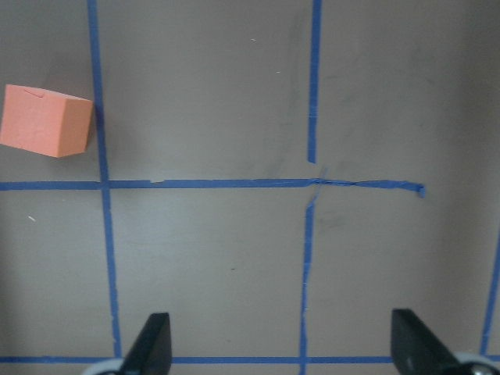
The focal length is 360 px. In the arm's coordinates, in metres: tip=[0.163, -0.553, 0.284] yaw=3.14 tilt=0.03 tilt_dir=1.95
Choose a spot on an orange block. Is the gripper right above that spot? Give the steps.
Orange block: at (44, 121)
Spot straight below the gripper: (260, 206)
Error right in the picture ≈ -0.213 m
Error up in the picture ≈ 0.104 m
Picture right, in the arm's axes = (cos(yaw), sin(yaw)) = (cos(3.14), sin(3.14)) = (-1.000, 0.002)
Picture up, in the arm's axes = (-sin(yaw), cos(yaw)) = (-0.002, -1.000)
Move = error right * picture right + error up * picture up = -0.213 * (-1.000, 0.002) + 0.104 * (-0.002, -1.000) = (0.213, -0.104) m
New position = tip + move = (0.163, -0.553) + (0.213, -0.104) = (0.376, -0.657) m
Distance to move = sqrt(0.213^2 + (-0.104)^2) = 0.237 m
Lined up (within 0.02 m)? 0.237 >= 0.02, so no
